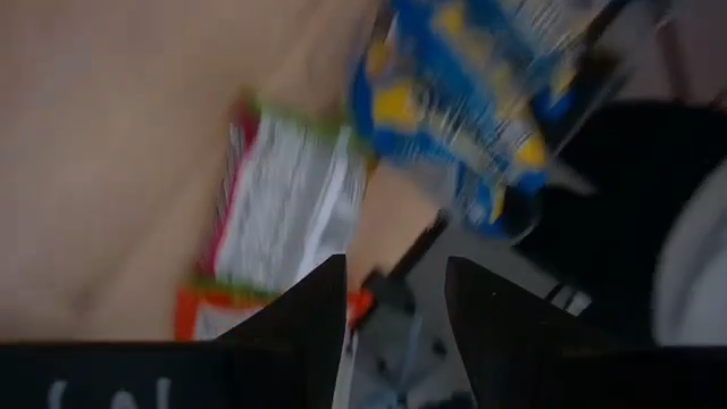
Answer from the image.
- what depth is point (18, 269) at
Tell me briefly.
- About 0.229 m from the camera.
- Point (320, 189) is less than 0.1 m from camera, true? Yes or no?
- no
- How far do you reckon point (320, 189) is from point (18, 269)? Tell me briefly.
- Roughly 0.196 m in a straight line.
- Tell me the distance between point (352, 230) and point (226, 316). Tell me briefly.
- They're about 0.111 m apart.
